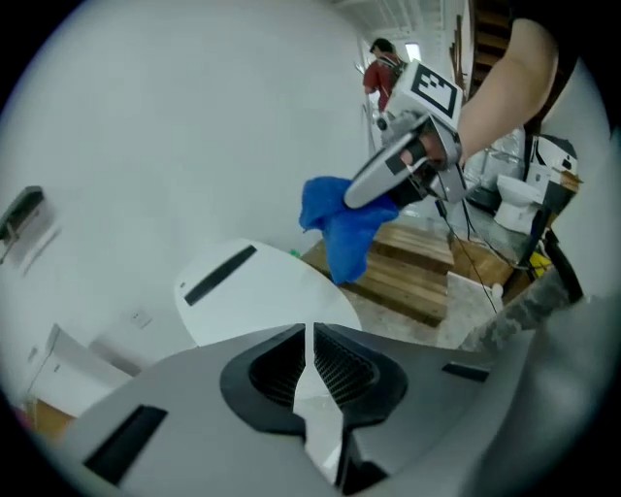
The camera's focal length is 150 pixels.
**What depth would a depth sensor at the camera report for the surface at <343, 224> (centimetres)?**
around 17.3 cm

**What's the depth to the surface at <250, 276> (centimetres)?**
around 46.5 cm

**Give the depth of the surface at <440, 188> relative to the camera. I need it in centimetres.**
around 13.5 cm

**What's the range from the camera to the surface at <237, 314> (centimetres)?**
around 36.5 cm

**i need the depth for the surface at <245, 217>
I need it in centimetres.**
around 70.1 cm

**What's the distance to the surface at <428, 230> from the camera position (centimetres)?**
around 102.1 cm

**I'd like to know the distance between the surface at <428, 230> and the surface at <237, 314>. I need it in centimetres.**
around 139.7 cm

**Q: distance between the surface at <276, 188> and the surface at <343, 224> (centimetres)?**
around 73.8 cm

